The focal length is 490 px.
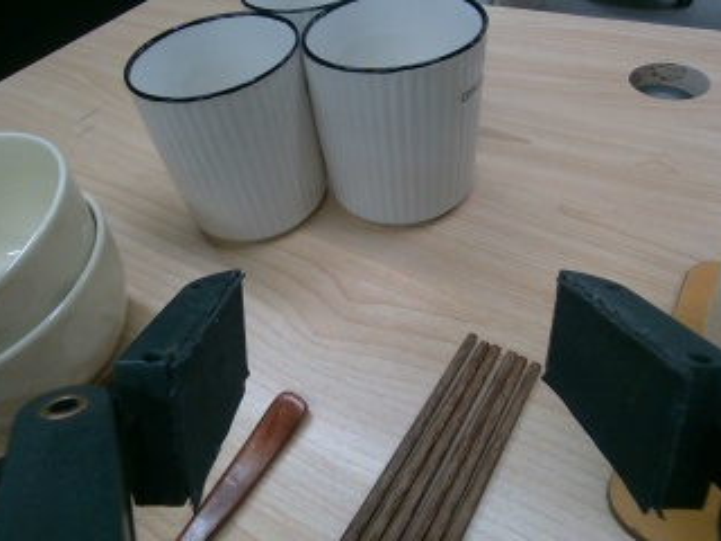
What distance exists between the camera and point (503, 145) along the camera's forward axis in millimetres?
315

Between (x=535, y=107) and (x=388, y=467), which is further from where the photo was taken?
(x=535, y=107)

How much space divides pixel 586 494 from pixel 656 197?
0.565 feet

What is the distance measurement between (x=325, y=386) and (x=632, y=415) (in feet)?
0.512

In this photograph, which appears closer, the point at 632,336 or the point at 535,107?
the point at 632,336

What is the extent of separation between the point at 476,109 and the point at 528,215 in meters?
0.069

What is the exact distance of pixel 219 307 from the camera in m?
0.072

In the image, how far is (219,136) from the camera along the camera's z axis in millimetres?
221

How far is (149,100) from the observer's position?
212 mm

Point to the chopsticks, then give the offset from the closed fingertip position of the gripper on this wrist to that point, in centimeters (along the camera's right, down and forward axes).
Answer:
(454, 451), offset (2.9, 6.4, 7.7)

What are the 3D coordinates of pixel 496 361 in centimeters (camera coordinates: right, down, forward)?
(6.0, 4.0, 21.5)

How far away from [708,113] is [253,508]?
0.348m

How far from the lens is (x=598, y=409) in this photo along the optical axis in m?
0.085

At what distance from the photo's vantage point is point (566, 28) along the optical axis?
0.406 m

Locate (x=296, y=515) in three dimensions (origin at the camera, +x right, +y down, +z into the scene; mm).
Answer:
(-24, 92, 184)

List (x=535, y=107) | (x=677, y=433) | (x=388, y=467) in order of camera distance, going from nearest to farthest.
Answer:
1. (x=677, y=433)
2. (x=388, y=467)
3. (x=535, y=107)

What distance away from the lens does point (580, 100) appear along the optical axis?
13.24 inches

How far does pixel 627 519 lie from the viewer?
16.8 cm
